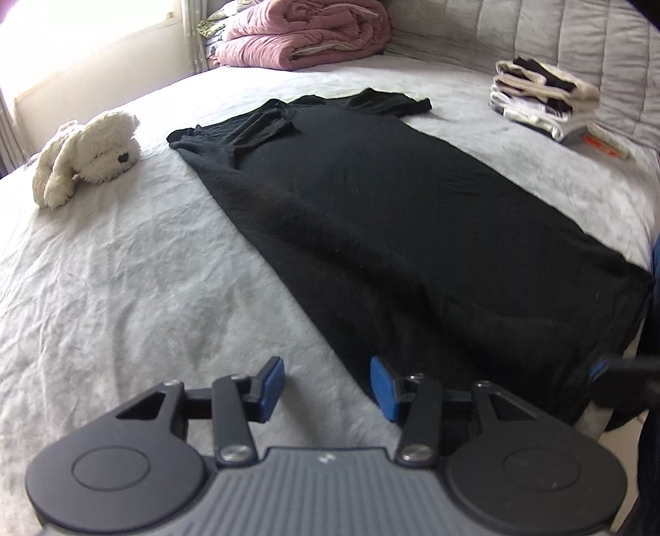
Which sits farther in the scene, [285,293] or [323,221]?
[323,221]

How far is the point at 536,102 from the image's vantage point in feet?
1.198

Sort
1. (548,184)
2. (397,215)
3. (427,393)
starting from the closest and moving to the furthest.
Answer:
(427,393) < (397,215) < (548,184)

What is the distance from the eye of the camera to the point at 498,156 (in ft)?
1.059

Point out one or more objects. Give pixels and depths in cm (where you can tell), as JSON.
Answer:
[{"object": "orange-and-white packet", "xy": [606, 146]}, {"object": "folded pink quilt", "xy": [305, 35], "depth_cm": 75.7}, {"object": "grey padded headboard", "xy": [556, 37]}, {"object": "cream plush dog", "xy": [88, 154], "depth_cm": 34.2}, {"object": "wrinkled pale grey bedspread", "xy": [136, 284], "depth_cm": 22.1}]

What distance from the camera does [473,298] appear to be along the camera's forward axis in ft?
0.610

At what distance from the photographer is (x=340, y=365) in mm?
167

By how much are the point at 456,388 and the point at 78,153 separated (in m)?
0.560

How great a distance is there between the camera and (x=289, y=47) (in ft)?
2.480

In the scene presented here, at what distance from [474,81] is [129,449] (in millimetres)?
937

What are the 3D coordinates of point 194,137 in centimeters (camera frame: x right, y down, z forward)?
(-20.9, -24.5, 41.4)

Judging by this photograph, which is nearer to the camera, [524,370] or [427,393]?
[427,393]

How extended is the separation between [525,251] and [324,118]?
349 millimetres

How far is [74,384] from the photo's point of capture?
160 mm

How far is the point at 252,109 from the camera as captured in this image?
1.667ft

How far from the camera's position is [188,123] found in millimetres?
511

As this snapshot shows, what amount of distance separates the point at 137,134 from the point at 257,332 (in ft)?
2.131

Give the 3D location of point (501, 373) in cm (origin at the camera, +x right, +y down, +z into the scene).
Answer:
(9.8, 4.6, 14.9)
